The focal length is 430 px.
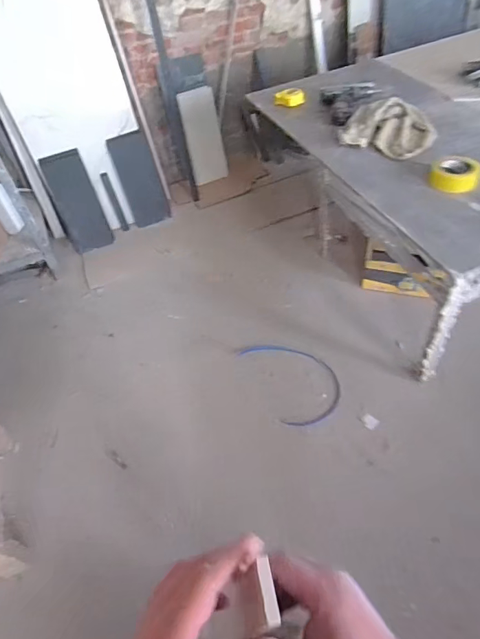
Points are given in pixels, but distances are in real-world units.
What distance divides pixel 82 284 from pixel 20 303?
0.310 m

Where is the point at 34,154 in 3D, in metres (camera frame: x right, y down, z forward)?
(-1.046, -0.843, 2.190)

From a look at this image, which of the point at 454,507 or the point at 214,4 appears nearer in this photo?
the point at 454,507

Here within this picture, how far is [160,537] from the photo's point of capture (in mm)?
1437

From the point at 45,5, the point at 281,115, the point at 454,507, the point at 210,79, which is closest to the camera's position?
the point at 454,507

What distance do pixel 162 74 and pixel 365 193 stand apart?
1.687 meters

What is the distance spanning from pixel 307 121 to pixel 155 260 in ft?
3.922

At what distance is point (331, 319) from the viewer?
218.2cm

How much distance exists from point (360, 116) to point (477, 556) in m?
1.441

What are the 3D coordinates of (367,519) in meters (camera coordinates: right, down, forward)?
(0.421, 0.659, 1.419)

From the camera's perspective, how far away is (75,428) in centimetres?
170.6

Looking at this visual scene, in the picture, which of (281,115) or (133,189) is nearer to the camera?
(281,115)

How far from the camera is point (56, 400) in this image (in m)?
1.800

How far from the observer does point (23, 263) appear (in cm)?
214.2

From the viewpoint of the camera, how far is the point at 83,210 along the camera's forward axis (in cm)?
238.7

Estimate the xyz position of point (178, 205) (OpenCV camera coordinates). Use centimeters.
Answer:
(-38.1, -70.5, 266.2)

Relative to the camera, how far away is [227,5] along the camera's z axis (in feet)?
7.497

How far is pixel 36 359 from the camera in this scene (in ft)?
6.208

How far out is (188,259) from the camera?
2.401 meters

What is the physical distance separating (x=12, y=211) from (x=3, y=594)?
1647 millimetres

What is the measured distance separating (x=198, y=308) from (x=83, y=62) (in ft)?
4.284

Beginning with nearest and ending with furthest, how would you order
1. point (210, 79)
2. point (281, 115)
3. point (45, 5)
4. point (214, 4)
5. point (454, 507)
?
point (454, 507) → point (281, 115) → point (45, 5) → point (214, 4) → point (210, 79)

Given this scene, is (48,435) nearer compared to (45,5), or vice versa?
(48,435)
